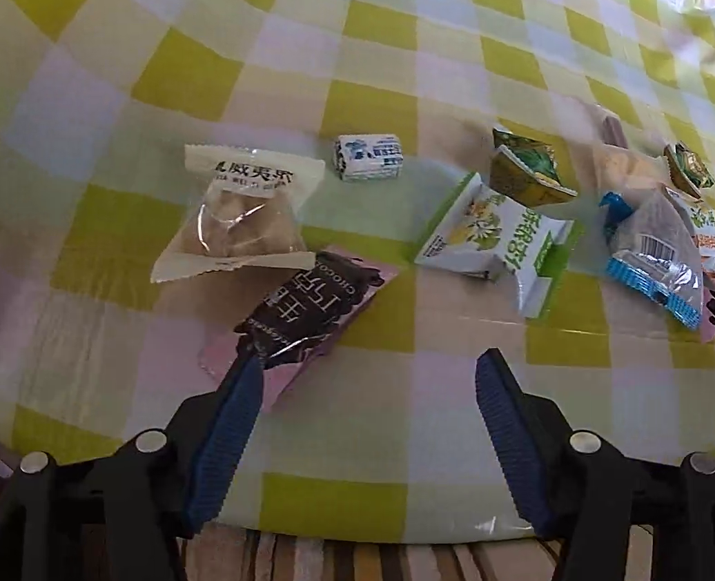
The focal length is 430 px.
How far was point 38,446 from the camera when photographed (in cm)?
13.1

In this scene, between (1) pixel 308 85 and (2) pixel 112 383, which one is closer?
(2) pixel 112 383

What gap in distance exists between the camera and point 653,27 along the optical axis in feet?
1.21

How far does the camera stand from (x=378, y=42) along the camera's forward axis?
27.0 cm

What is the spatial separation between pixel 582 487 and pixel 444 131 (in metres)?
0.22

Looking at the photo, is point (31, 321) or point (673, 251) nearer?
point (31, 321)

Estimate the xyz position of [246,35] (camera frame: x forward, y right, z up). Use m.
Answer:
(0.237, -0.076, 0.166)

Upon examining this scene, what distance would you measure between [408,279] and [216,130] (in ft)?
0.42

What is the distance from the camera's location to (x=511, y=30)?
0.32 m

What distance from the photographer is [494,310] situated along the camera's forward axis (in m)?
0.20

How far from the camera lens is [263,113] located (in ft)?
0.72

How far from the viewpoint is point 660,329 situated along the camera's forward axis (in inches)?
8.40

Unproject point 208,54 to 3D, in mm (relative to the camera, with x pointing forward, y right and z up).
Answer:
(220, -94, 142)

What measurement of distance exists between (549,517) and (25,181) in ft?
0.76

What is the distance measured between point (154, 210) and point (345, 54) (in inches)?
6.61

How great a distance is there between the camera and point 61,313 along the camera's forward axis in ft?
0.50

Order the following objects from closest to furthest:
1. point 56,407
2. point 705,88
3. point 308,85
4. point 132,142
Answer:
point 56,407 → point 132,142 → point 308,85 → point 705,88

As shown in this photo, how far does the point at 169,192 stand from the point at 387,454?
155 mm

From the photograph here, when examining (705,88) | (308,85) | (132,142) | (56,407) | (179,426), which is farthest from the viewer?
(705,88)

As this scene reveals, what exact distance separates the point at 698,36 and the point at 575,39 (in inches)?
10.18

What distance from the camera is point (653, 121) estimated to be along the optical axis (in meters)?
0.32

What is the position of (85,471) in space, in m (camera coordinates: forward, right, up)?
(0.070, -0.057, -0.039)
